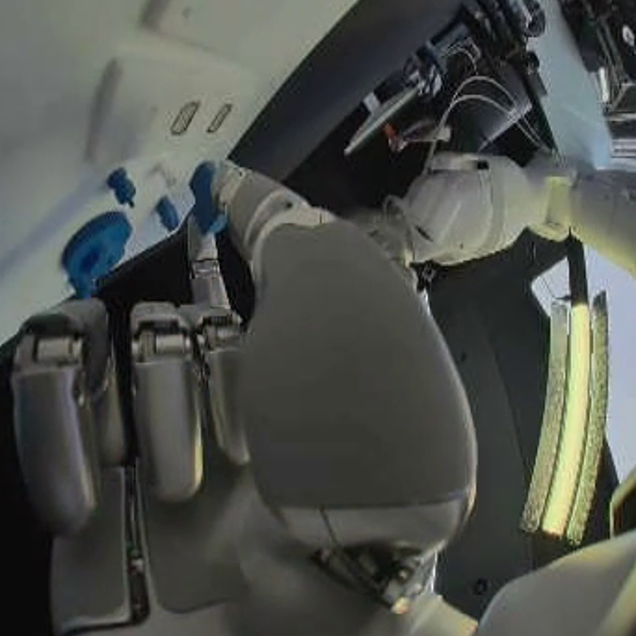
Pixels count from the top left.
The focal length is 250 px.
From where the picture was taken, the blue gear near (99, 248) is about 13.5 cm away.
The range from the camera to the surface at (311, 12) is 11.7 cm.
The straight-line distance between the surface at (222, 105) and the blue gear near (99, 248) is 12.7 cm.
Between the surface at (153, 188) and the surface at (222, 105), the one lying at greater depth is the surface at (153, 188).
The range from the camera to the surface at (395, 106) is 119.5 cm.
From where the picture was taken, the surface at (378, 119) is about 128.6 cm away.
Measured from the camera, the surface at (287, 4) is 9.6 cm away.
